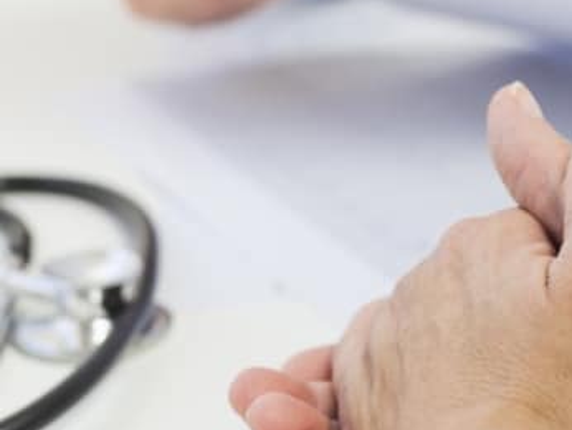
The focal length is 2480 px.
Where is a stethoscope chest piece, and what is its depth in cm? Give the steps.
Pixel: (81, 306)
Edges: (10, 336), (136, 286)
Apparent size = sqrt((136 - 10)**2 + (336 - 286)**2) = 136 px
Actual size ~ 4.0 cm
Depth = focal length * actual size / apparent size = 2480 * 4.0 / 136 = 72.9 cm
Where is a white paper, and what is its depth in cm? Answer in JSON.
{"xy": [424, 161], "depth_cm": 84.0}
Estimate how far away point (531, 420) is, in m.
0.623
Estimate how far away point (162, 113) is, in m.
0.931
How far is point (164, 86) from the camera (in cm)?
96.7
